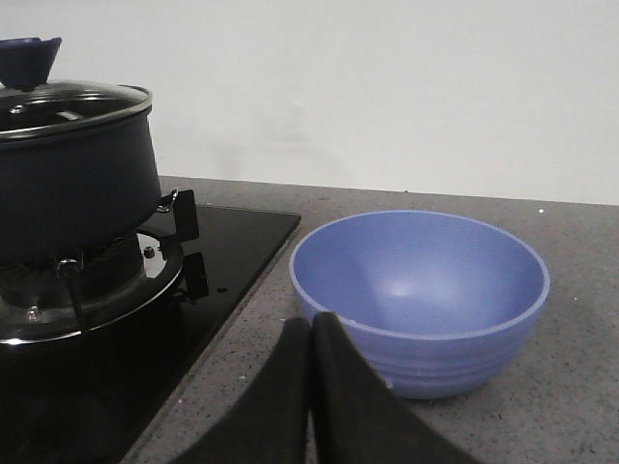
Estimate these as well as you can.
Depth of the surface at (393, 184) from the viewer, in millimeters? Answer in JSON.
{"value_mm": 594}
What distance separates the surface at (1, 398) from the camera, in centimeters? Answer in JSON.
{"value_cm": 28.6}
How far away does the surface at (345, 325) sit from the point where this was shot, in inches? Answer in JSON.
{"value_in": 8.9}
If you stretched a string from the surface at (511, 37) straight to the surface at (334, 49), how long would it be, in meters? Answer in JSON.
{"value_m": 0.188}
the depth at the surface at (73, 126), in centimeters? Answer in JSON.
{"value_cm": 29.1}
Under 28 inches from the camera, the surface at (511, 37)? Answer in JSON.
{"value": true}
